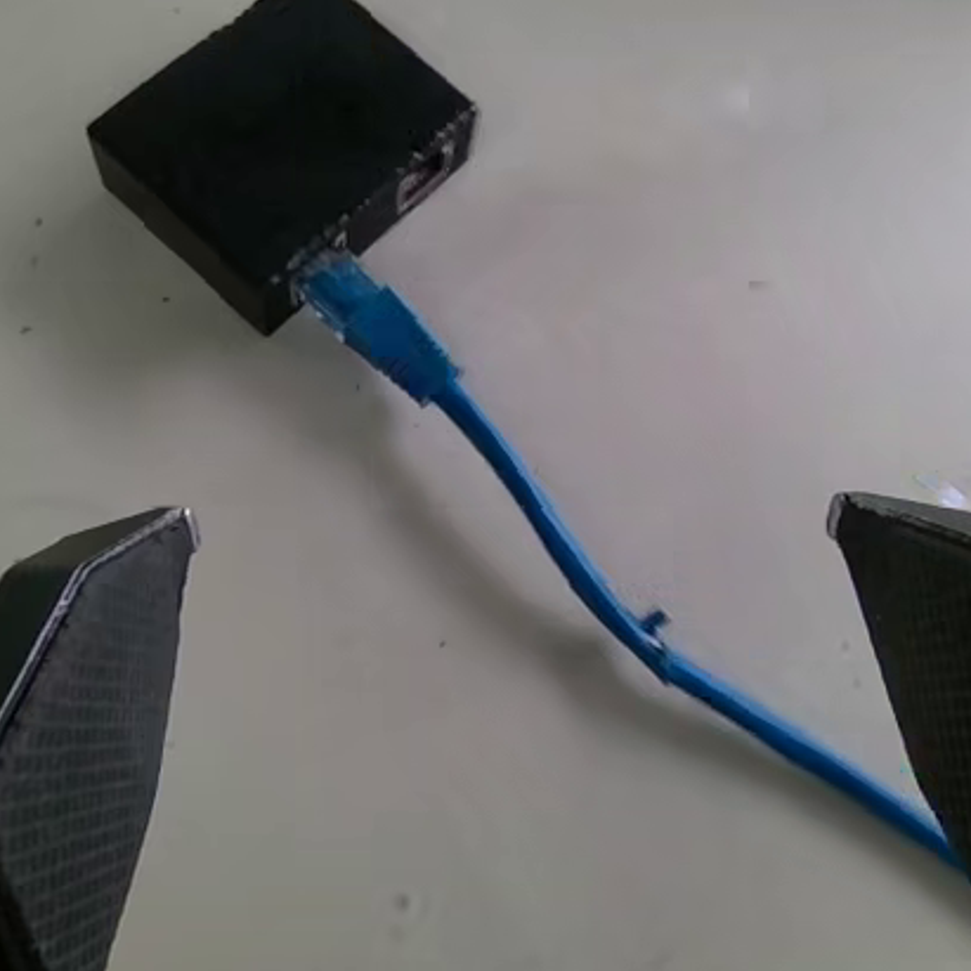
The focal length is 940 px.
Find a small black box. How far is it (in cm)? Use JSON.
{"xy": [296, 133], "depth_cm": 16.5}
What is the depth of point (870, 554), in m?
0.095
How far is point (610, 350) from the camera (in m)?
0.177
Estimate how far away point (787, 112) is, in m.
0.199
